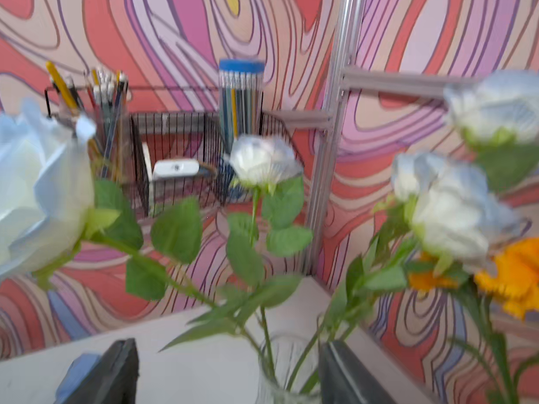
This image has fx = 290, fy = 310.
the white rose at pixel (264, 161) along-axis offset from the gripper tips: 240 millimetres
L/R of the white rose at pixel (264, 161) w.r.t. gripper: Right
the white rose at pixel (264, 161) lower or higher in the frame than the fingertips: Higher
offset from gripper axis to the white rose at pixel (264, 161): Right 30 millimetres, down 29 millimetres
